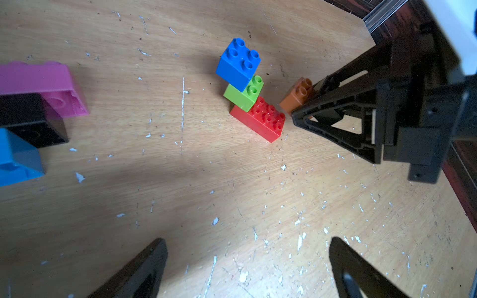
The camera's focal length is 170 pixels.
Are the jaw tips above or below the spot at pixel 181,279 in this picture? above
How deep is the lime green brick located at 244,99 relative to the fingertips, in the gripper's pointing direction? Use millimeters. 115 mm
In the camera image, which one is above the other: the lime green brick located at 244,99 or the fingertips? the lime green brick located at 244,99
